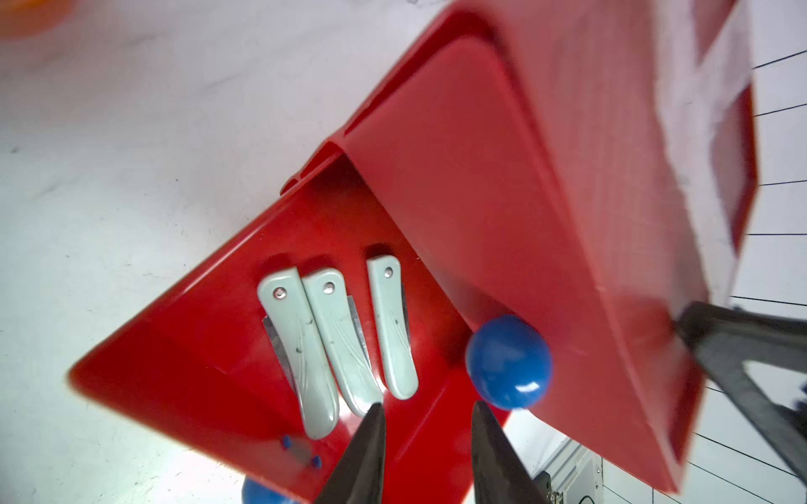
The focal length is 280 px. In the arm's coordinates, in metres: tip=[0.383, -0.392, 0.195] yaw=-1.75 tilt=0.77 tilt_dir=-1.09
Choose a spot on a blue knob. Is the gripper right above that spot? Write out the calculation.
Blue knob: at (508, 362)
Where the gripper would land: (325, 342)
Offset right in the picture ≈ 0.025 m
Offset up in the picture ≈ 0.016 m (measured in the arm's xy plane; from this camera angle, the point appears below the landing spot)
Picture right, in the arm's axes = (cos(yaw), sin(yaw)) = (cos(-1.75), sin(-1.75)) = (-0.178, -0.984)
Picture up, in the arm's axes = (-sin(yaw), cos(yaw)) = (0.984, -0.178)
Move = offset right · picture right + offset up · picture up = 0.025 · (-0.178, -0.984) + 0.016 · (0.984, -0.178) = (0.011, -0.027) m
Goal = tip + move = (0.383, -0.392) + (0.011, -0.027) = (0.394, -0.419) m
Distance to move = √(0.011² + (-0.027)²) = 0.029 m
Lined up (within 0.02 m)? 0.029 ≥ 0.02, so no
